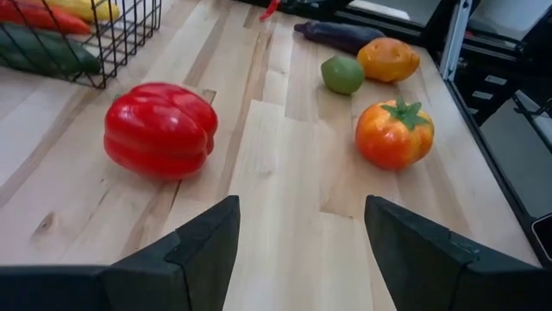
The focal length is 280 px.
Please state where the red pepper is relative to the camera as three numbers (x, y, z) in m, using axes x right, y down, z forward.
=> (-0.087, -0.021, 0.207)
